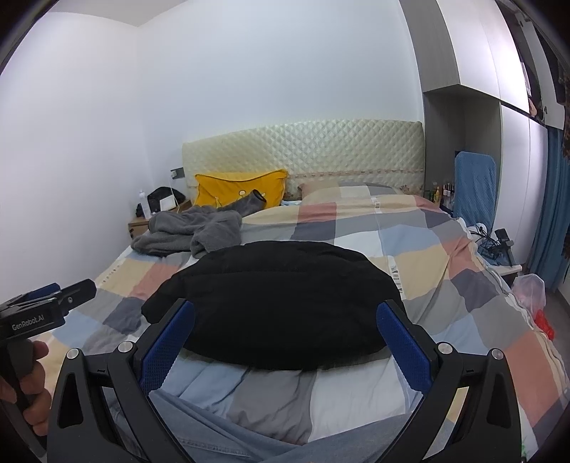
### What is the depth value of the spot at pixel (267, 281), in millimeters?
433

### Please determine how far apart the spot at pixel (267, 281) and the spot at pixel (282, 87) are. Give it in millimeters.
1359

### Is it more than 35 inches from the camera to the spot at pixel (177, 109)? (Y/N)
Y

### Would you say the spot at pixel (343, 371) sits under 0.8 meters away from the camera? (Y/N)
Y

